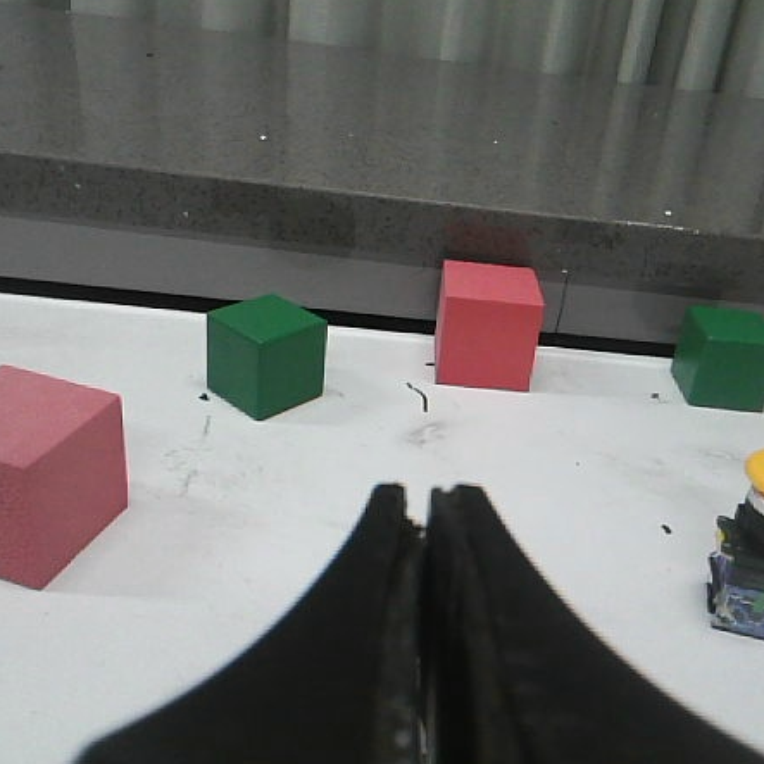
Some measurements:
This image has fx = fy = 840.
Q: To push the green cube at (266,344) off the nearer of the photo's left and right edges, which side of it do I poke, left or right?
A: Right
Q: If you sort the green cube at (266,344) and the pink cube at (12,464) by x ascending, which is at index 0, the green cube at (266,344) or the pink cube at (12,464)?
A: The pink cube
